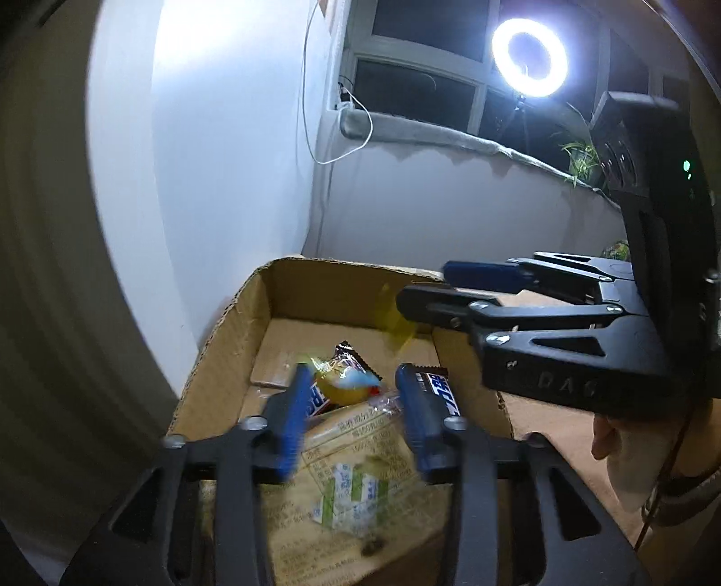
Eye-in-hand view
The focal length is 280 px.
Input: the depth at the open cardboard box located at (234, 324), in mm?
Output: About 175 mm.
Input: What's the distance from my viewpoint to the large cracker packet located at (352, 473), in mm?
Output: I'd say 102 mm.
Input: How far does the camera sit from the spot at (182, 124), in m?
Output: It's roughly 0.091 m from the lens.
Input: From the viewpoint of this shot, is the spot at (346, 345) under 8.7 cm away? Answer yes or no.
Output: No.
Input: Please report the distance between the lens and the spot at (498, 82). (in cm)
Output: It's about 98.5 cm away.
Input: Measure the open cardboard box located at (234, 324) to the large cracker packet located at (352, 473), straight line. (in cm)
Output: 12.3 cm or so.
